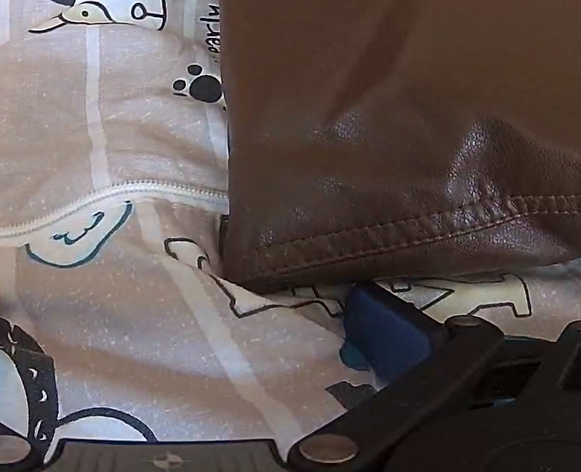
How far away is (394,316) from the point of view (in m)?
0.113

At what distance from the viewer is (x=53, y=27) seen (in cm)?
21.2

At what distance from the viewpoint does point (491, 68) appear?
0.143 m

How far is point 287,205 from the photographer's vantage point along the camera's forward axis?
14.6 centimetres

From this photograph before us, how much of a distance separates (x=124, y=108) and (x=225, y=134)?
0.042 m

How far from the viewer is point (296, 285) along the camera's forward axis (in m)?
0.149

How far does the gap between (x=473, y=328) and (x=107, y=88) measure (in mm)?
171

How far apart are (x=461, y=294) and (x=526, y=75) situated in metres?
0.064

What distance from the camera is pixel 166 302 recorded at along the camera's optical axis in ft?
0.435

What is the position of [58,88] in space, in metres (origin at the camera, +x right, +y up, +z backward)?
(-0.090, 0.057, -0.198)

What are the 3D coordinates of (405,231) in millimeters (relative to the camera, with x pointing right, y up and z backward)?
(30, 1, -142)

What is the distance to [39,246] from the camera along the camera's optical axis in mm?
148

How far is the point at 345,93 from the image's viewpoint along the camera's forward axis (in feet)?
0.485

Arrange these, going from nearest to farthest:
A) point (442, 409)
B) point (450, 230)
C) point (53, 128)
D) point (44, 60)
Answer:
point (442, 409) < point (450, 230) < point (53, 128) < point (44, 60)

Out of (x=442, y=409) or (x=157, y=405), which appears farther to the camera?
(x=157, y=405)

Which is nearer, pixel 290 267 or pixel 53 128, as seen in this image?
pixel 290 267

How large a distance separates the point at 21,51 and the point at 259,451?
0.206m
